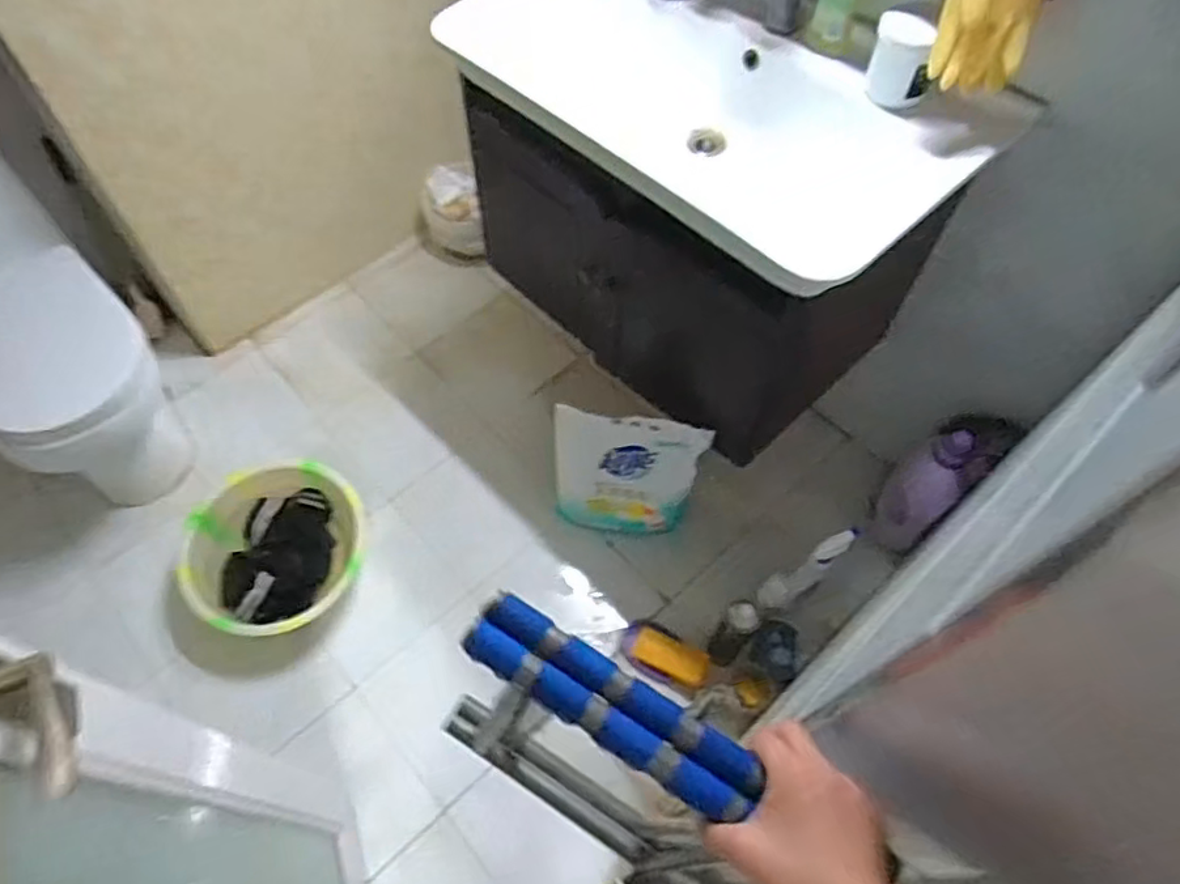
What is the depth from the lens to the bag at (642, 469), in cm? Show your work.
Edge pixels: (553, 437), (714, 437)
Physical size across the view: about 32.4 cm
Size in the image = 714 - 553 = 161 px
Focal length: about 750 px
Depth = focal length * physical size / size in the image = 750 * 32.4 / 161 = 150.9 cm
